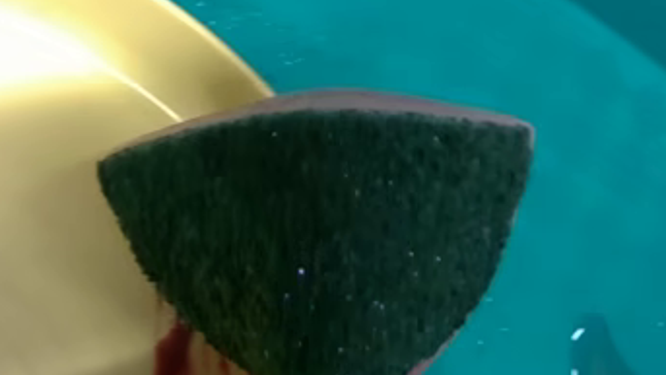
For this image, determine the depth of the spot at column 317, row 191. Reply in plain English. The spot at column 317, row 191 appears at a camera distance of 72 millimetres.
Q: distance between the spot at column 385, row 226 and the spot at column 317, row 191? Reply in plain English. The Euclidean distance from the spot at column 385, row 226 to the spot at column 317, row 191 measures 9 millimetres.
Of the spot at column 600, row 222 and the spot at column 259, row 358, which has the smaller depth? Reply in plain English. From the camera's viewpoint, the closer of the spot at column 600, row 222 and the spot at column 259, row 358 is the spot at column 259, row 358.
